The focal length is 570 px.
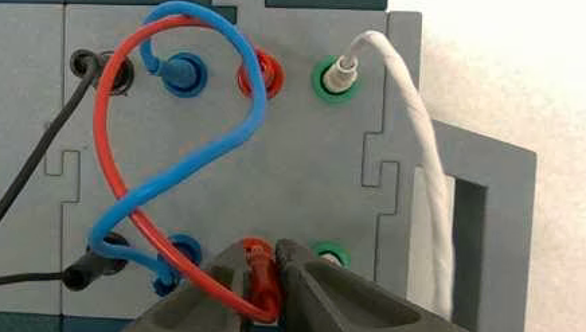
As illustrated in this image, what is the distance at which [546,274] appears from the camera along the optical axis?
0.270 meters

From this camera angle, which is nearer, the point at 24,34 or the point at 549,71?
the point at 24,34

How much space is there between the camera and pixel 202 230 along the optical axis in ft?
0.588

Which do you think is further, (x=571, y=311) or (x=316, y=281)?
(x=571, y=311)

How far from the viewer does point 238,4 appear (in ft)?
0.572

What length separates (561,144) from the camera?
0.266 meters

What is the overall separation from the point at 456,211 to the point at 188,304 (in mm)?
124

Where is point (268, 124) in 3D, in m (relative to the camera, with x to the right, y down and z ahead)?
(-0.008, -0.013, 0.178)

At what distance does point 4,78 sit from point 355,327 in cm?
13.9

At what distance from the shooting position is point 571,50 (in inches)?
10.35

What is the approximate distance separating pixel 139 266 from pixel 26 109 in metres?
0.062

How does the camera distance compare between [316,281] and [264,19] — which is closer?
[316,281]

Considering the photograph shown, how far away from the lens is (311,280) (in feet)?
0.363

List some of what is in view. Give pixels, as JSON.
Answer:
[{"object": "white wire", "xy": [436, 183]}, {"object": "red wire", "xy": [101, 125]}, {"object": "black wire", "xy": [15, 192]}, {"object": "blue wire", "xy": [227, 143]}]

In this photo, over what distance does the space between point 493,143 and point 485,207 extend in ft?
0.066

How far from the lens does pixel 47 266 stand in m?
0.177

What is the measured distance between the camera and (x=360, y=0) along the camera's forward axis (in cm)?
17.7

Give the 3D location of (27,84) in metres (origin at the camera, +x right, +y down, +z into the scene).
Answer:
(-0.084, -0.026, 0.172)
